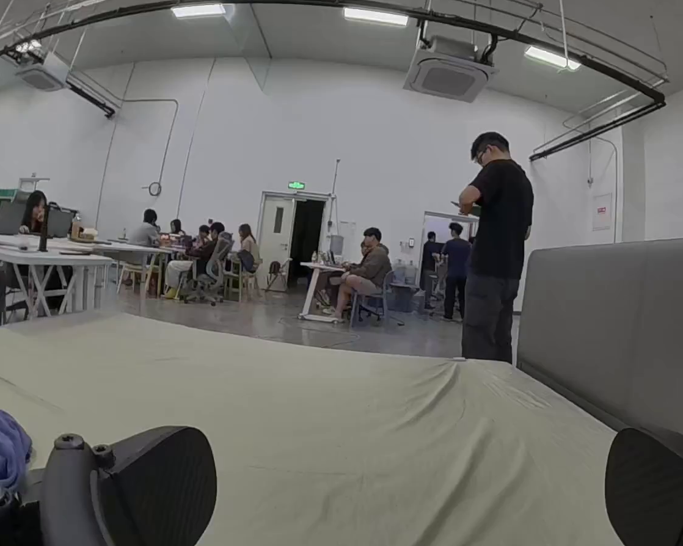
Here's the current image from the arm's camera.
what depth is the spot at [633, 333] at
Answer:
0.65 meters.
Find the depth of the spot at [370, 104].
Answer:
7.16 meters.
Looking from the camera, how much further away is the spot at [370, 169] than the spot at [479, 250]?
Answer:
5.52 meters.
